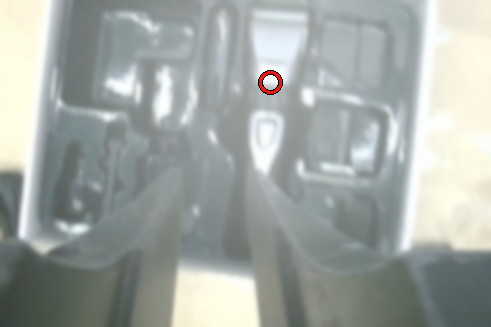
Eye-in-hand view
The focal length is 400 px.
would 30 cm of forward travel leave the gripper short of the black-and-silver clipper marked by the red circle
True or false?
False.
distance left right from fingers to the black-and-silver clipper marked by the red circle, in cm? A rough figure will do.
Right by 4 cm.
